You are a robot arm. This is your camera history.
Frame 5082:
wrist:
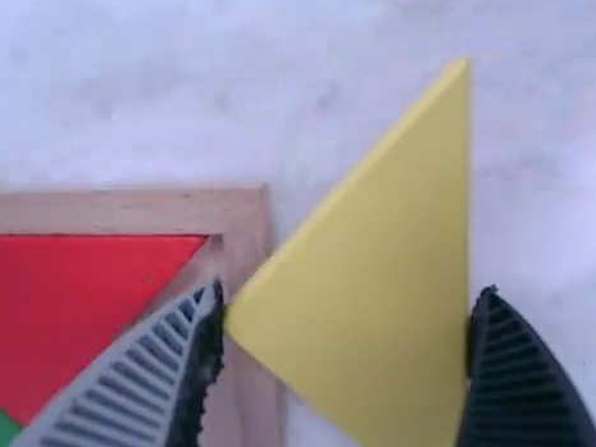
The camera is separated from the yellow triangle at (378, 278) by 11.5 centimetres.
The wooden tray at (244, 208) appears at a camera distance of 12.5 centimetres.
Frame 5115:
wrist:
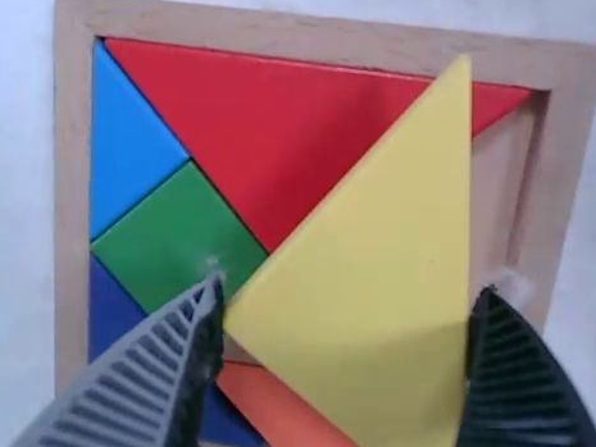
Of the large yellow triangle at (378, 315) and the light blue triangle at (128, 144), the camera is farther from the light blue triangle.
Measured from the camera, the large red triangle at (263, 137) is 13.4 centimetres away.
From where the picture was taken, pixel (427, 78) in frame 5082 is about 12.1 centimetres away.
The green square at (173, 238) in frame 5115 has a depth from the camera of 14.2 centimetres.
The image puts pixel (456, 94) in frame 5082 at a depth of 10.5 centimetres.
